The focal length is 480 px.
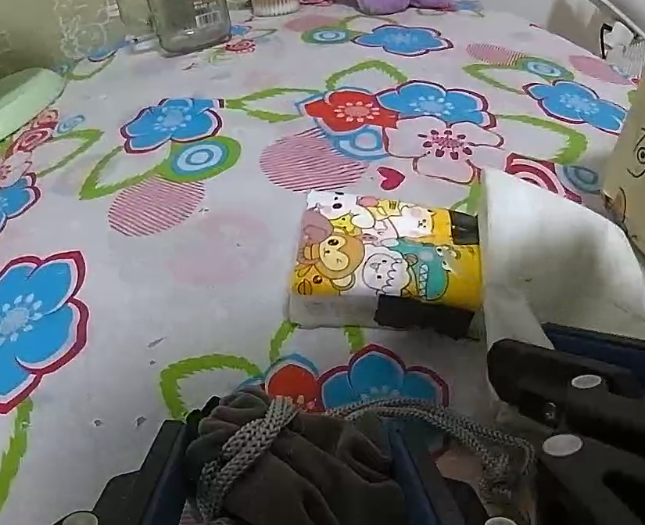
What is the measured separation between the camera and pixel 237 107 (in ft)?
1.03

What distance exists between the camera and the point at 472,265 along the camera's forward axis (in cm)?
15.8

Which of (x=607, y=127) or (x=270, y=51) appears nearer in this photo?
(x=607, y=127)

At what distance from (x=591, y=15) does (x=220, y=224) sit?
908 mm

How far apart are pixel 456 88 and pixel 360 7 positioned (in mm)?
229

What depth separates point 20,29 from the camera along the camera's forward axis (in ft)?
1.44

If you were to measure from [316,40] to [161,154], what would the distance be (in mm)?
210

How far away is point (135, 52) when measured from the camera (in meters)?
0.46

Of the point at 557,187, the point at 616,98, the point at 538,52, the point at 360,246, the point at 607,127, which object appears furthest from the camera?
the point at 538,52

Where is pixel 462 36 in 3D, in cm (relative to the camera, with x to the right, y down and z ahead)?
(13.2, -21.2, 40.1)

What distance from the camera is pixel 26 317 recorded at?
0.19 metres

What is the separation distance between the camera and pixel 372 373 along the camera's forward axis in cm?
16.0

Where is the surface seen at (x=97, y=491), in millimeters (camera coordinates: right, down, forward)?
(-73, 74, 132)

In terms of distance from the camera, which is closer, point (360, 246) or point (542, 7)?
point (360, 246)

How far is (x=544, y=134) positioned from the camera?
26.7cm

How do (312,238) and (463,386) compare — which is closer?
(463,386)

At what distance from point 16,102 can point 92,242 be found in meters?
0.26

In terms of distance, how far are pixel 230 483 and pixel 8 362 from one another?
0.458 feet

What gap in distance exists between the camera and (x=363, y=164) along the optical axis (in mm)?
250

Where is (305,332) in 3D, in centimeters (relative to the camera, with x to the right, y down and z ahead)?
(-0.6, 2.6, 17.4)

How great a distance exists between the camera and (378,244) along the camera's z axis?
0.554 ft

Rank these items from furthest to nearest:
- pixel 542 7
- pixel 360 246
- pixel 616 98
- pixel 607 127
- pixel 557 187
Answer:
pixel 542 7, pixel 616 98, pixel 607 127, pixel 557 187, pixel 360 246

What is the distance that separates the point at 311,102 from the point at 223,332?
0.625 feet
